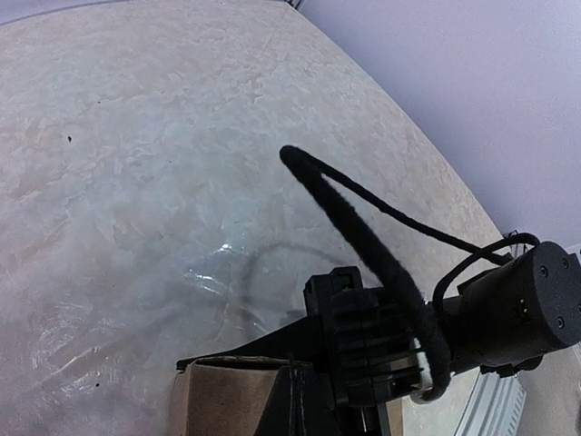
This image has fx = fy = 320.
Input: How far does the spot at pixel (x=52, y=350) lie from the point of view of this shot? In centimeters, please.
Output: 15.2 cm
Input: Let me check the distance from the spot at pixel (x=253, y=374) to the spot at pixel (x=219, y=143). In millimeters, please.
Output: 236 mm
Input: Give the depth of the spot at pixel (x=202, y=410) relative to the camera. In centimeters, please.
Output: 11.5 cm
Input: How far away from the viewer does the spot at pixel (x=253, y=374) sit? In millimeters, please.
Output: 119 mm
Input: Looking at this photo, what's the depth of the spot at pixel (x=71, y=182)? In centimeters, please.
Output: 21.1 cm
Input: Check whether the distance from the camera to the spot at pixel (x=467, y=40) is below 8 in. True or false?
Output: false
